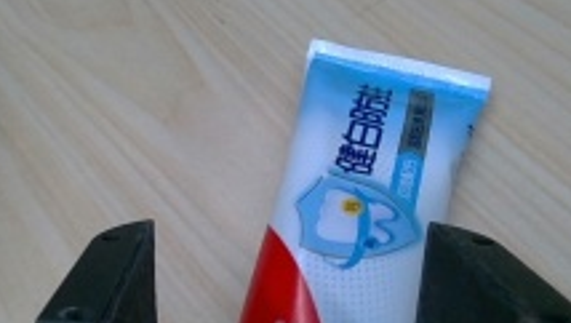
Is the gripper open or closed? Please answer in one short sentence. The gripper is open.
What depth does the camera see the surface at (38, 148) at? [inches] 7.6 inches
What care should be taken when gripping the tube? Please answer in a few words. Grip gently to avoid squeezing it.
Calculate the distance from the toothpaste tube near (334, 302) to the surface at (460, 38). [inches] 4.8 inches
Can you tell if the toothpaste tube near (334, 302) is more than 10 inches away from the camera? No
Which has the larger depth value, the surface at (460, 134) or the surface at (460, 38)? The surface at (460, 38)
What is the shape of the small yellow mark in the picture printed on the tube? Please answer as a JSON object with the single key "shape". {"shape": "round"}
